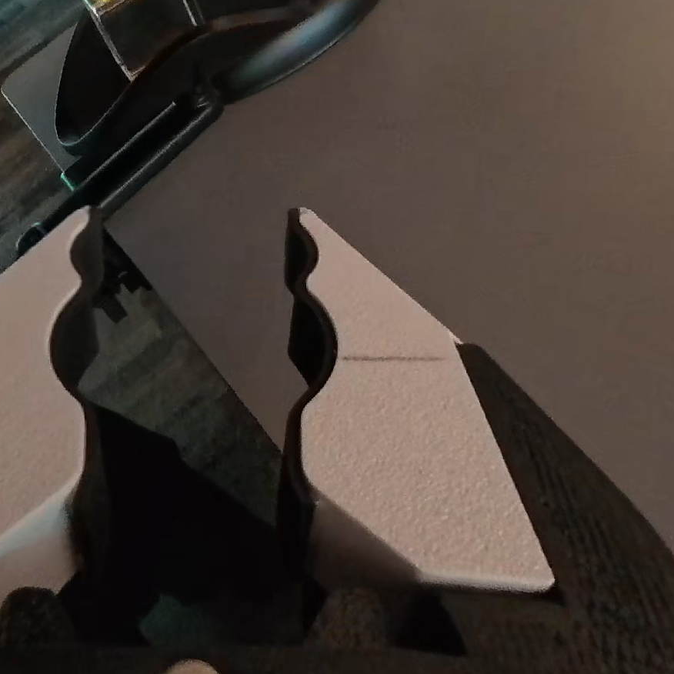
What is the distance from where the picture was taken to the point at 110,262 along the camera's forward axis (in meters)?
0.338

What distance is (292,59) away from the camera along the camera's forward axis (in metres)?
0.358

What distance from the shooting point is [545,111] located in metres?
0.286

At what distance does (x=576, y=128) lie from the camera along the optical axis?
276 millimetres

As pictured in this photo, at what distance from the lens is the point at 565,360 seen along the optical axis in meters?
0.223

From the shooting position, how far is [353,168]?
302 mm

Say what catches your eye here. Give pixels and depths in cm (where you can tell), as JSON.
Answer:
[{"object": "clear block", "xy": [138, 15]}, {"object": "grey table", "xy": [578, 171], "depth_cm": 26.4}]

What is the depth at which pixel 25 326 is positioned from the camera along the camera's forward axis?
0.089m

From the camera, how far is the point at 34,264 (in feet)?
0.335
